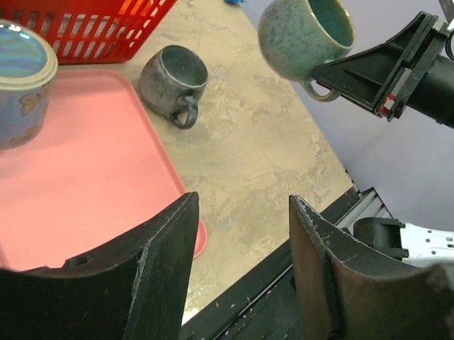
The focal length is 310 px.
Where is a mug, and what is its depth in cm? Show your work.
Pixel: (305, 32)
Edges: (267, 7), (341, 57)
Apparent size = sqrt((341 - 267)^2 + (57 - 7)^2) = 89 px
True size: about 10.0 cm
Depth = focal length * true size / apparent size = 310 * 10.0 / 89 = 34.8 cm
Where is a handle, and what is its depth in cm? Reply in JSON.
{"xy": [192, 114], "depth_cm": 44.4}
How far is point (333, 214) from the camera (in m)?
0.65
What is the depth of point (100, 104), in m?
0.44
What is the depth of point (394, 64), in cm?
30.3
